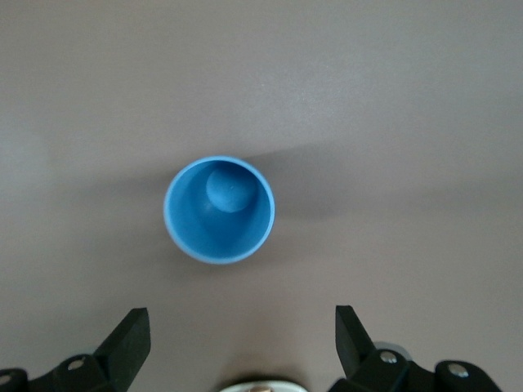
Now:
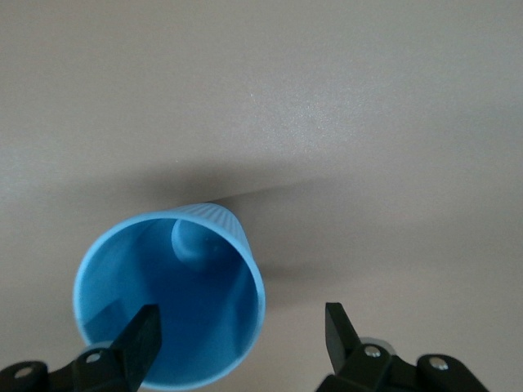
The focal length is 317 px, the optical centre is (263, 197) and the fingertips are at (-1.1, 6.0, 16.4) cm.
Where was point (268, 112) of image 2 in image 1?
[274, 97]
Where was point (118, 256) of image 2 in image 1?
[179, 196]
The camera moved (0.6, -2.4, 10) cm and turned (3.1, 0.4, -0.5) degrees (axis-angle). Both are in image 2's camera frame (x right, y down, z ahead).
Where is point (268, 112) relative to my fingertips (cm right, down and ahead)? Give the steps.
Same point in image 1: (274, 97)
Lens distortion: small
With the camera's turn undone = (274, 97) rotated by (-3.1, -0.4, 0.5) degrees = (272, 116)
Parallax in x = 272 - 268 = 4 px, too small to triangulate
Depth ≈ 22.9 cm
Right of the camera = (x - centre x) · depth / focal length = (268 - 263) · 22.9 / 317 = 0.4 cm
Down from the camera = (y - centre y) · depth / focal length = (112 - 197) · 22.9 / 317 = -6.1 cm
Offset = (right, down, depth) - fingertips = (0.4, -6.1, 22.9) - (-1.1, 6.0, 16.4) = (1.5, -12.1, 6.5) cm
Would closing now pinch that exact spot? no
